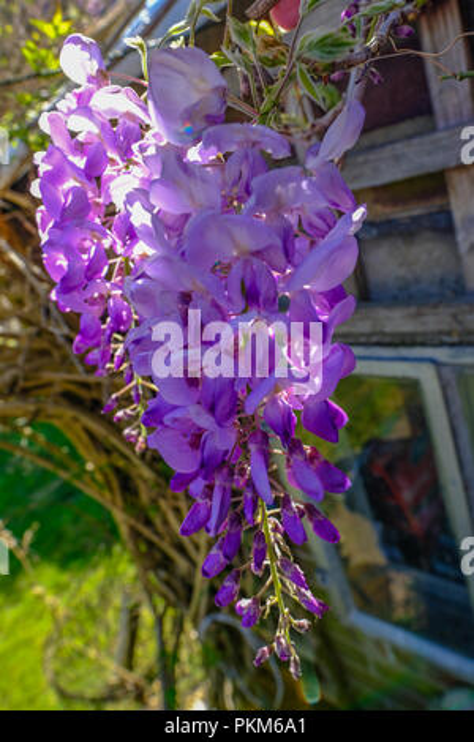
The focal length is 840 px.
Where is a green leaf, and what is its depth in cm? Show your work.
Pixel: (326, 44)
Opposite edges: (297, 51), (354, 41)
Apparent size = sqrt((354 - 297)**2 + (51 - 41)**2) = 58 px
Actual size ~ 1.9 cm
Depth = focal length * actual size / apparent size = 840 * 1.9 / 58 = 27.5 cm
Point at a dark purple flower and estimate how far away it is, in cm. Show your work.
Pixel: (293, 521)
Opposite edges: (283, 496), (300, 543)
Apparent size = sqrt((300 - 283)**2 + (543 - 496)**2) = 50 px
Actual size ~ 1.8 cm
Depth = focal length * actual size / apparent size = 840 * 1.8 / 50 = 30.2 cm
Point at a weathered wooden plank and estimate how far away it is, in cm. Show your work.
Pixel: (403, 158)
Opposite edges: (345, 176), (460, 142)
Apparent size = sqrt((460 - 345)**2 + (176 - 142)**2) = 120 px
Actual size ~ 6.5 cm
Depth = focal length * actual size / apparent size = 840 * 6.5 / 120 = 45.5 cm
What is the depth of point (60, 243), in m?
0.31
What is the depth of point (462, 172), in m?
0.44
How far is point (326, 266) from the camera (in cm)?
25.7
